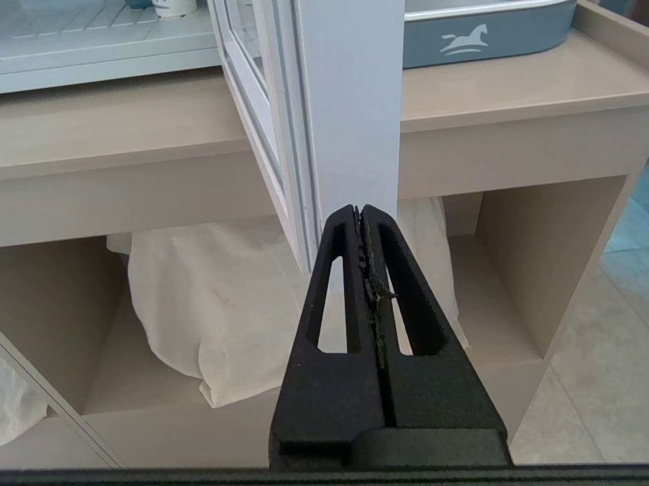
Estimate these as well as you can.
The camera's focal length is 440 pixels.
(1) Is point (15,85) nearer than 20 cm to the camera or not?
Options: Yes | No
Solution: No
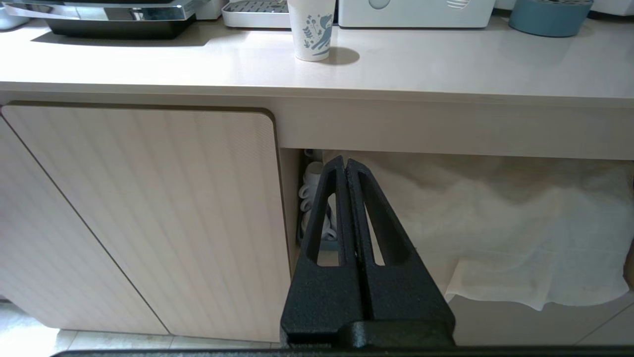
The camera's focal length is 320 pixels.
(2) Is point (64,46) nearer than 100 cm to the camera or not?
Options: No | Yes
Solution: Yes
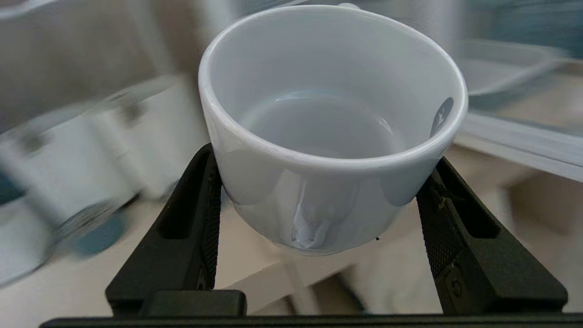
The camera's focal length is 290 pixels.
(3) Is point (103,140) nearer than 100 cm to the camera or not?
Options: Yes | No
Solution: Yes
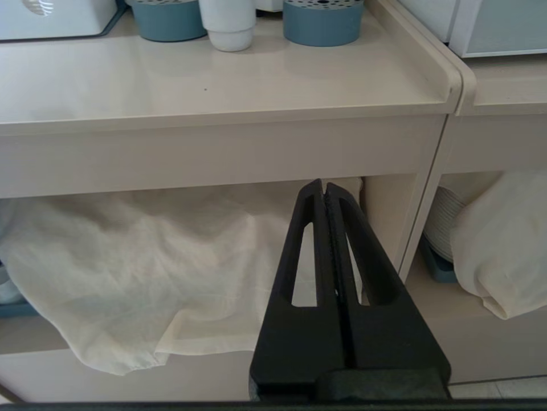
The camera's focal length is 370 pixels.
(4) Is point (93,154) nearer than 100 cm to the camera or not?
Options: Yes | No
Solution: Yes
